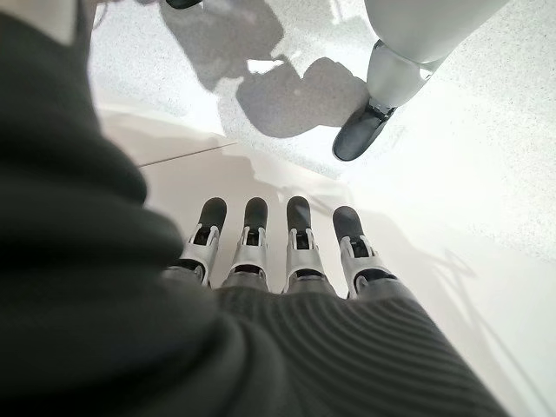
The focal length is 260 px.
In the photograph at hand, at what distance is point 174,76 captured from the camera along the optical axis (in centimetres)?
53.6

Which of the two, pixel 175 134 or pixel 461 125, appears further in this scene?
pixel 461 125

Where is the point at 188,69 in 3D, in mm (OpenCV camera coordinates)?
(-136, -288, 529)

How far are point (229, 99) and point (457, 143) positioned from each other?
18.11 inches

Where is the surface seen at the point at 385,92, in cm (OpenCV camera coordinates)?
(20.1, -18.3, 40.1)

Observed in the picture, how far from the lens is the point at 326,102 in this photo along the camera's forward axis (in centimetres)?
51.4

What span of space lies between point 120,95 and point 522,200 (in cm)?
84.0

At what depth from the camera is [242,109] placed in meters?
0.54

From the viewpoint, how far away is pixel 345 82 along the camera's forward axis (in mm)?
498

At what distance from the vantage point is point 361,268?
9.2cm

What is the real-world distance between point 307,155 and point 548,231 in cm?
52.2

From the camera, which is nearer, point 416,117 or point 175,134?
point 175,134

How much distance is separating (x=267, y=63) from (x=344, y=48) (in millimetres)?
146

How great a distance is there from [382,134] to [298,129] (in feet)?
0.55

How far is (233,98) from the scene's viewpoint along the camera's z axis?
1.751 ft

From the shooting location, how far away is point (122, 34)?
52.4 cm

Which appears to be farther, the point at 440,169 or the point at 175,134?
the point at 440,169

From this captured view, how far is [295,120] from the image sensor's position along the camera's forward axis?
531mm

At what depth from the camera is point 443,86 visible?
482 mm

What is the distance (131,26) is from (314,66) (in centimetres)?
37.4

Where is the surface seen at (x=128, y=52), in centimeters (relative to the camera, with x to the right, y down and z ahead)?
(-26.3, -32.7, 53.2)
